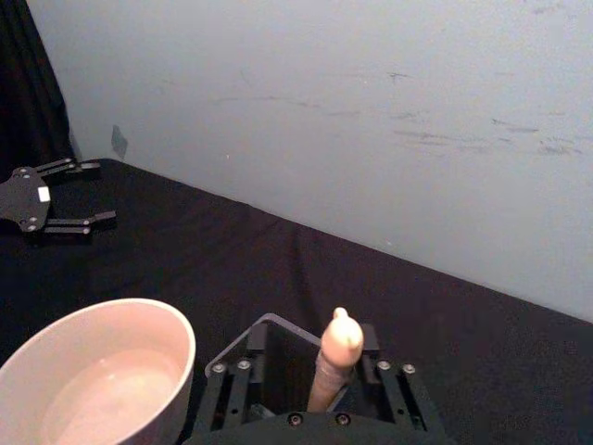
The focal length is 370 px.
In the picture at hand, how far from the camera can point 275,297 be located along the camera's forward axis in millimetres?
412

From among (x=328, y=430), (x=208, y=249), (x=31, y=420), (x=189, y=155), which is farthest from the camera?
(x=189, y=155)

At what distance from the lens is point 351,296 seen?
409 millimetres

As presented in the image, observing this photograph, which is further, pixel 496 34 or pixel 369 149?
pixel 369 149

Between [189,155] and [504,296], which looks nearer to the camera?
[504,296]

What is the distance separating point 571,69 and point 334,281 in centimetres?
29.9

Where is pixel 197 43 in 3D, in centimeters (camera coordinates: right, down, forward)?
(-14.3, -26.4, 53.3)

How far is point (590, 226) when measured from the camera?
0.34 m

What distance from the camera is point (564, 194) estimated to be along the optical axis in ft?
1.12

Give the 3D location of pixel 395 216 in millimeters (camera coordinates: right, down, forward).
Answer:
(127, -8, 461)

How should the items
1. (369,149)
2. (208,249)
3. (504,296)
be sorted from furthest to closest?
(208,249), (369,149), (504,296)

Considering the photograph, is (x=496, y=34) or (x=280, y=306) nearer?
(x=496, y=34)

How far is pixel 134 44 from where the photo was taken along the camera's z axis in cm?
62.0

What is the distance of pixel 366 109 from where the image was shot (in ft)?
1.39

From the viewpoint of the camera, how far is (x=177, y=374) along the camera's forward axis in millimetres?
292

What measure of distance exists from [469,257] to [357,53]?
266mm

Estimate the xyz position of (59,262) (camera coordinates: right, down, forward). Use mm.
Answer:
(-312, 53, 480)

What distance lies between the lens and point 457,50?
1.125 ft

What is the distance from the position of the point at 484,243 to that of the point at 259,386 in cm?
36.0

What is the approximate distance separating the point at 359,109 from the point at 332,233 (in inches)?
7.23

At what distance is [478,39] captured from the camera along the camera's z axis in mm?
329

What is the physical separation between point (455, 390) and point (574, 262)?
0.18 metres

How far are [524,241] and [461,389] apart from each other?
0.570 ft
